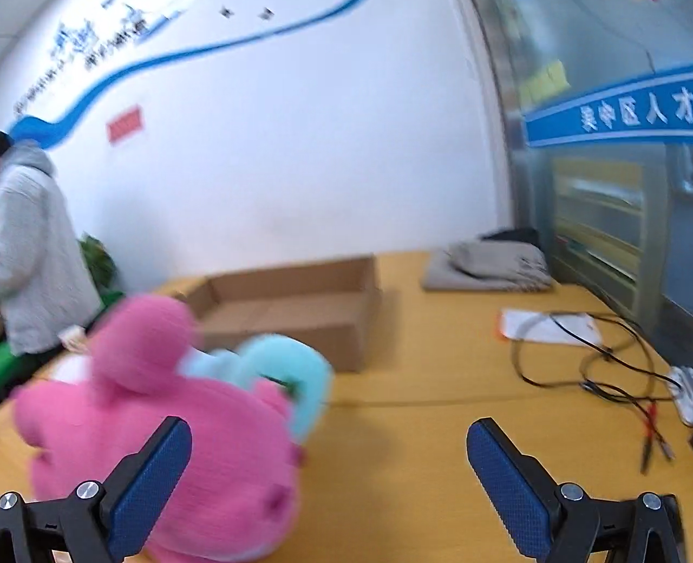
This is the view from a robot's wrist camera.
depth at the point at <404, 60>: 91.9 centimetres.
depth at the point at <330, 197>: 110.9 centimetres.
the point at <401, 272> distance from lens: 89.6 centimetres.
depth at the point at <301, 314>: 69.4 centimetres.
more distant of the point at <52, 261> / the point at <312, 510>: The point at <52, 261>.
the point at <497, 357> depth (from camera): 44.4 centimetres.
